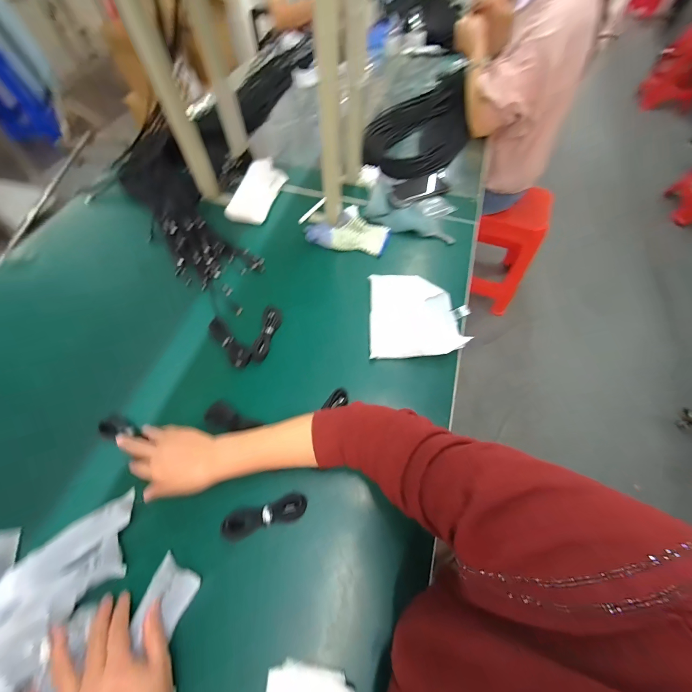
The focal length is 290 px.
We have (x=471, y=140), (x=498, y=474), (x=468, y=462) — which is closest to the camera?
(x=498, y=474)

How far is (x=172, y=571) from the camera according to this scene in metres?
0.369

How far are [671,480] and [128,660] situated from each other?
5.615 ft

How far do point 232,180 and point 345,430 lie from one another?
0.749 metres

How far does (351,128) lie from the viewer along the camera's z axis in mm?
661

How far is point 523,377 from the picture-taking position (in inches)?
55.46

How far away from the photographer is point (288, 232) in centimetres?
66.9

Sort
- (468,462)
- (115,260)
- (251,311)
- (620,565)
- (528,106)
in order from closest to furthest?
(620,565), (468,462), (251,311), (115,260), (528,106)

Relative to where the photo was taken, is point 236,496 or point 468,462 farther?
point 236,496

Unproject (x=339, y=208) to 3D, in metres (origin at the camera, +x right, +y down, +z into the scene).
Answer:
(-0.016, -0.316, 0.668)

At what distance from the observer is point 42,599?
0.353 metres

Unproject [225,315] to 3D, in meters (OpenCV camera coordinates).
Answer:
(-0.238, -0.061, 0.575)

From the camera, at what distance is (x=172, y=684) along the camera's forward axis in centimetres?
32.1

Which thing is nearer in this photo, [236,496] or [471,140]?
[236,496]

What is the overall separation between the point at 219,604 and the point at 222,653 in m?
0.048

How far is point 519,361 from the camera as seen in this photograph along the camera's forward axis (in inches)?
55.77

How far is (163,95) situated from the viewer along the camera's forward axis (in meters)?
0.566

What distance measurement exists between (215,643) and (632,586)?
0.436 metres

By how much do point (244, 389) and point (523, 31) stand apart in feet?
3.734

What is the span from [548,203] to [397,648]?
1.349 m

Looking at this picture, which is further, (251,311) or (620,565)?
(251,311)

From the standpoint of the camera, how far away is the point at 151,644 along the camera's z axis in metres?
0.327

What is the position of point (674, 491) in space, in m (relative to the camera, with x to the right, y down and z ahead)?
(1.265, 0.559, 1.118)
